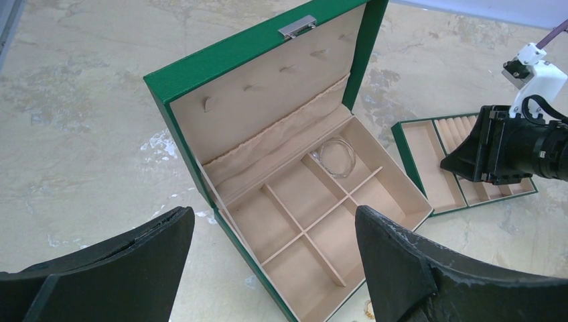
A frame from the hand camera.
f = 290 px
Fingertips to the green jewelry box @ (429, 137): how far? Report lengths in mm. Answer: 426
